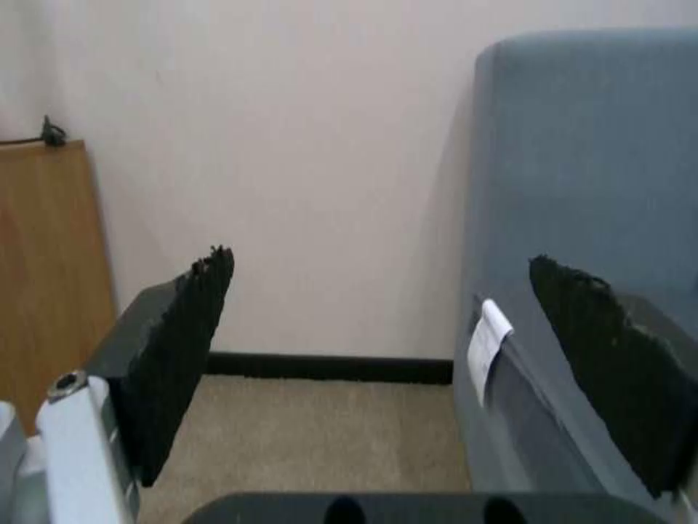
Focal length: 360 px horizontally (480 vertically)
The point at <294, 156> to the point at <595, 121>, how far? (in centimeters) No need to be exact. about 55 cm
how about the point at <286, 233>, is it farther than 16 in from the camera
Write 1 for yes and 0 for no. 1
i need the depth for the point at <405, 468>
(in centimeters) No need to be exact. about 68 cm
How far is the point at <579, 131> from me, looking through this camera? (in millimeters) about 569 mm
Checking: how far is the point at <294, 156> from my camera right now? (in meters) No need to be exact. about 0.77 m
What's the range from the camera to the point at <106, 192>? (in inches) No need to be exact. about 32 in
